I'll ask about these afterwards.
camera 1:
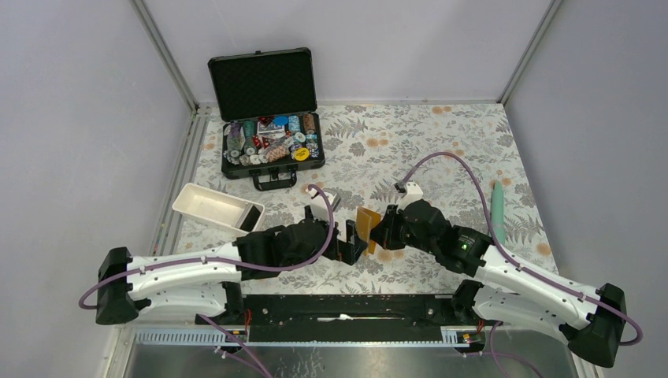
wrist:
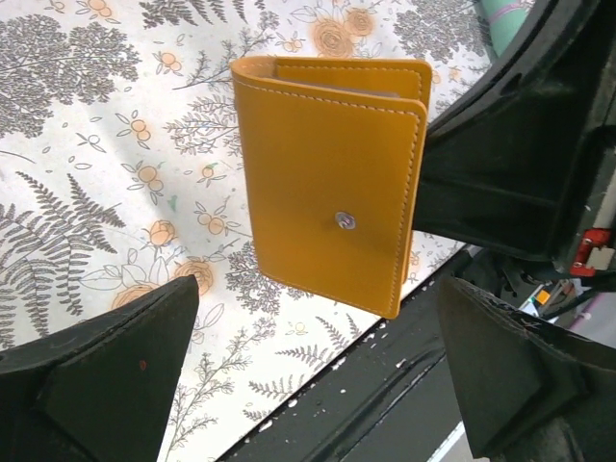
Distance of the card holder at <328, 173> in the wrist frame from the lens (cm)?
14.6 cm
